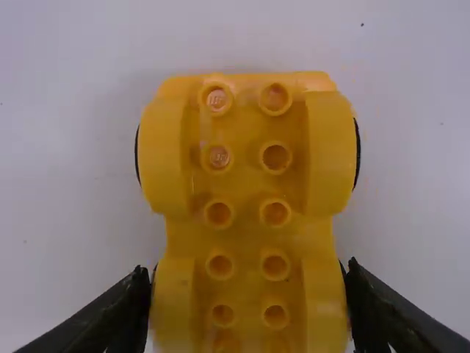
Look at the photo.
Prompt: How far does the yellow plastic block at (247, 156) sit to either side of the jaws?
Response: right by 0.1 centimeters

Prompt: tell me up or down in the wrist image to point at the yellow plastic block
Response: up

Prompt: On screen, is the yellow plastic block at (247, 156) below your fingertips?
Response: no

